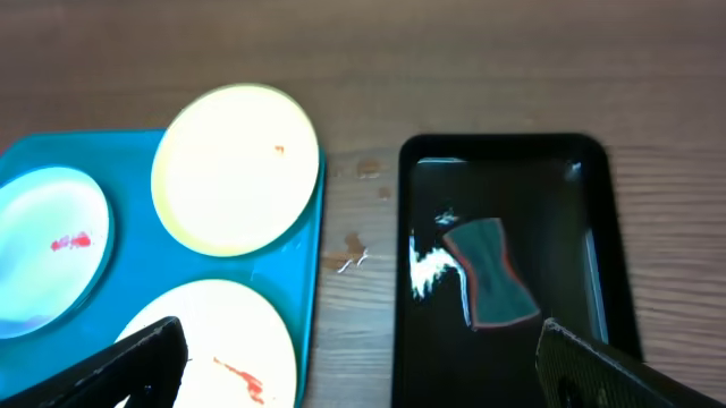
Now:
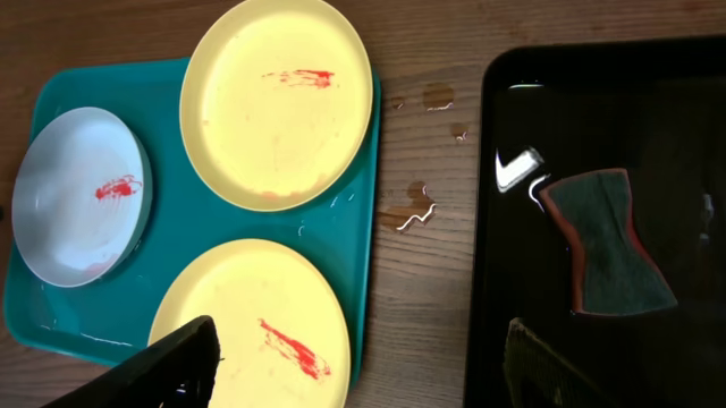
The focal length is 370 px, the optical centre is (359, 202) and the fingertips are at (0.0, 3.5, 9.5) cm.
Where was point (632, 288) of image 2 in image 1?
[508, 302]
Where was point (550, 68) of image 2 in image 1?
[446, 149]
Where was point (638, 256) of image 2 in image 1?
[510, 278]
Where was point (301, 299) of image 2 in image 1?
[253, 333]
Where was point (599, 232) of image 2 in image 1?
[482, 262]
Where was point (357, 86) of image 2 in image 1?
[306, 157]
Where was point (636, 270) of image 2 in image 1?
[510, 288]
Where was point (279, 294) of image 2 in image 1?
[233, 329]
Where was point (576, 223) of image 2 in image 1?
[468, 257]
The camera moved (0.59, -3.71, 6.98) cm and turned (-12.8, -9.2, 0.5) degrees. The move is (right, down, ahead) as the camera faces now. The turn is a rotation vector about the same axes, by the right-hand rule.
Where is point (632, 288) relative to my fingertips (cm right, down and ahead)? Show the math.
In image 1: (508, 302)
Lens distortion: small
With the camera's turn undone = (508, 302) rotated by (12.8, 9.2, -0.5) degrees = (576, 220)
Shift in y = 220 - 288 = -68 px
Pixels from centre = 220 - 202 = 18 px
Depth = (focal length * move down - pixels from centre * move ahead) / shift = (370 * (-3.71) - 18 * 6.98) / (-68) = (-1372.7 - 125.64) / (-68) = -1498.34 / (-68) = 22.0 cm
Right of the camera ≈ 16.4 cm
Down from the camera ≈ 5.2 cm
From the fingertips = (right, down, depth) - fingertips = (16.4, 5.2, 22.0) - (0.0, 3.5, 9.5) = (16.4, 1.7, 12.5) cm
Between the fingers? no
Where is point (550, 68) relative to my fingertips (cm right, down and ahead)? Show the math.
In image 1: (446, 149)
Lens distortion: small, but the parallax is too slight for a reliable depth
Depth ≈ 25.5 cm
Right of the camera ≈ 13.3 cm
Down from the camera ≈ -9.3 cm
From the fingertips = (right, down, depth) - fingertips = (13.3, -9.3, 25.5) - (0.0, 3.5, 9.5) = (13.3, -12.8, 16.0) cm
Between the fingers? no
